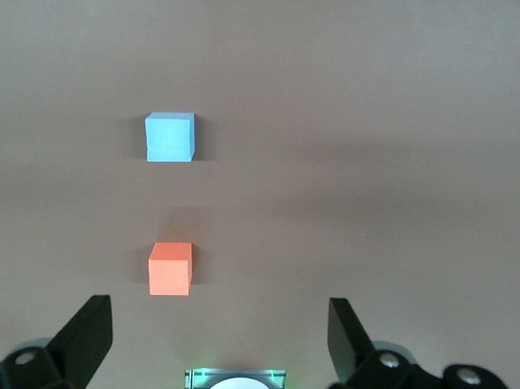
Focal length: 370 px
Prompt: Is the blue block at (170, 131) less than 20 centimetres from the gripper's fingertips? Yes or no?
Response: no

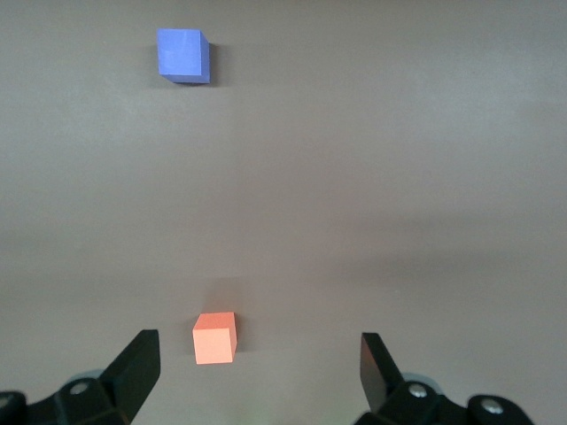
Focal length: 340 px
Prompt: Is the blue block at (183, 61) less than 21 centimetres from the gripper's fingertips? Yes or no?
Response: no

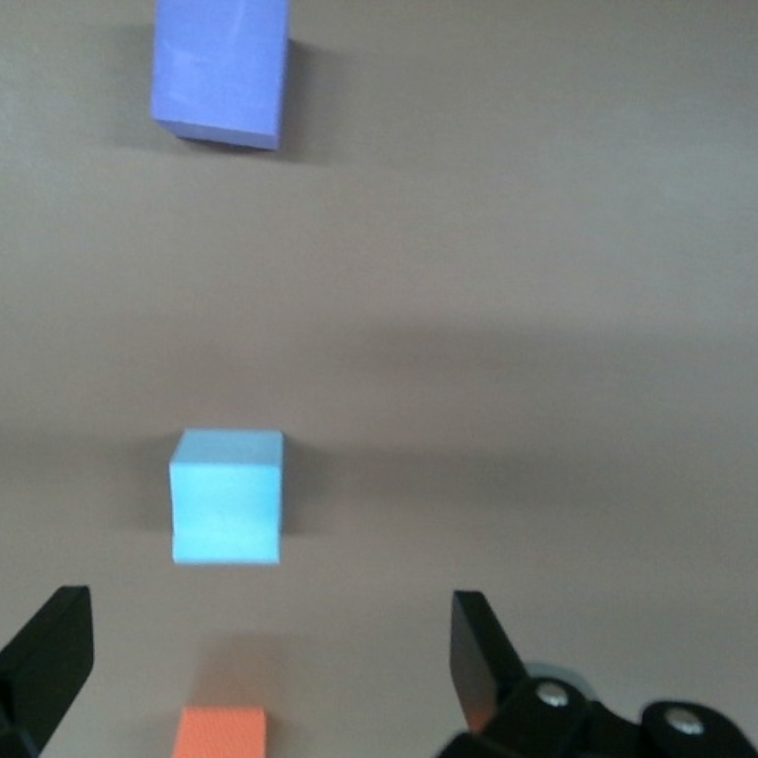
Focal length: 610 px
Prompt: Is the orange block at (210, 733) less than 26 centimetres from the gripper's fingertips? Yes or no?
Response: no

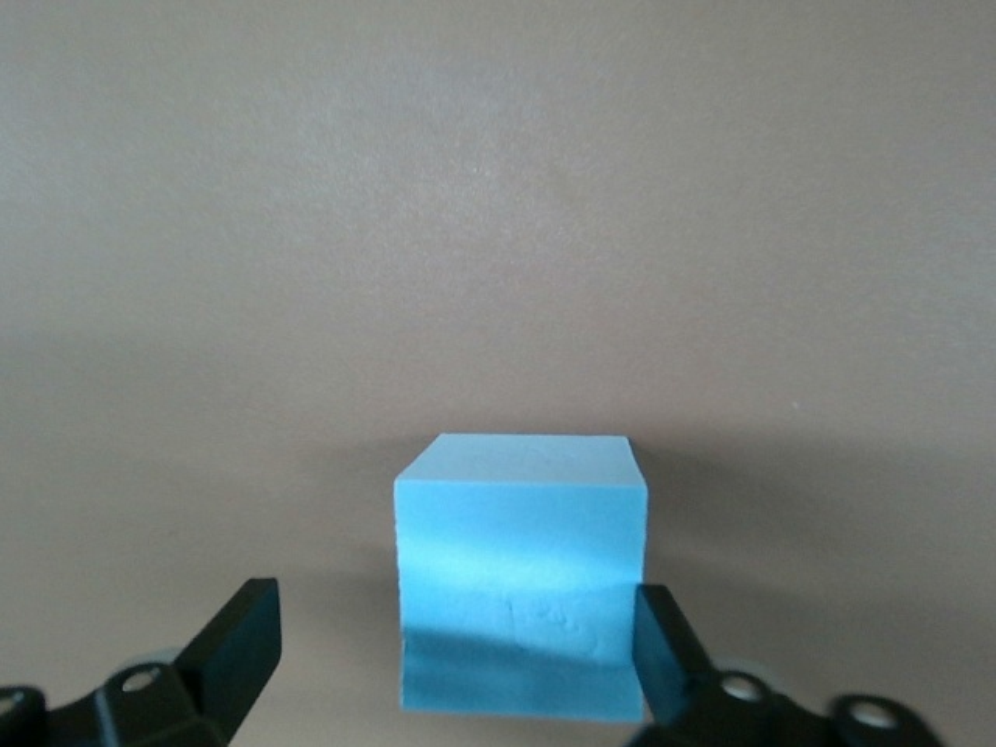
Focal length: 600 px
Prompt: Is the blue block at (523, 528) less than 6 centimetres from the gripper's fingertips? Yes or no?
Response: yes

